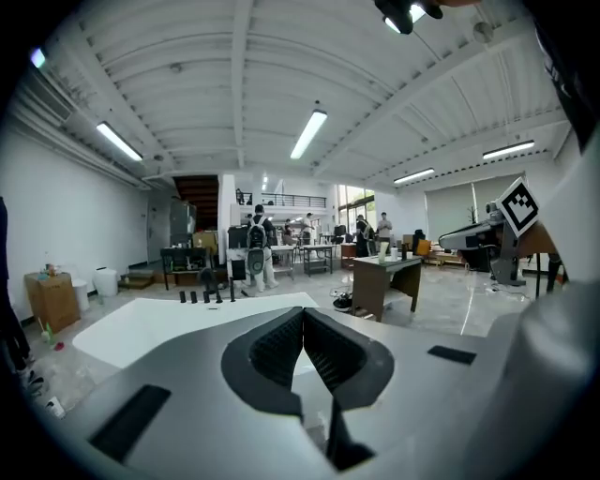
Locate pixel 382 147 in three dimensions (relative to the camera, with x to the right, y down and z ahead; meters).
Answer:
(1.671, -1.877, 2.389)

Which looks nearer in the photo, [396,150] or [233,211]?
[396,150]

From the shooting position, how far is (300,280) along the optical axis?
3.15m

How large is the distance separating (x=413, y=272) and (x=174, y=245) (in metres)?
4.39

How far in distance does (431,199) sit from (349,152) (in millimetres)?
3744

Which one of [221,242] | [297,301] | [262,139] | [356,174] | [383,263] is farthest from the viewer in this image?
[356,174]

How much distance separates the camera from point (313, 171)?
352.0cm

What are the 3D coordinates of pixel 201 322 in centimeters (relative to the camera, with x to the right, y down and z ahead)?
(-58.5, 49.2, 65.2)

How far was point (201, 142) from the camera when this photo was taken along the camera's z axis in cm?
202.2

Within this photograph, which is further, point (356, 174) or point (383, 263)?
point (356, 174)

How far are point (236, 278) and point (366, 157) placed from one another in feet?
12.73

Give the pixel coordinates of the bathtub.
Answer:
(141,323)

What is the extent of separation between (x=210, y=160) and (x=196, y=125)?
1.17 metres

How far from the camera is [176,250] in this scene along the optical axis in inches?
88.72

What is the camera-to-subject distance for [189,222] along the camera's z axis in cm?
289.8

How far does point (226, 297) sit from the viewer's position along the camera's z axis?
2205 mm

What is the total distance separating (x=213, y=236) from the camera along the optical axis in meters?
2.85

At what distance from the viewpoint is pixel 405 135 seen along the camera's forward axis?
1876 millimetres
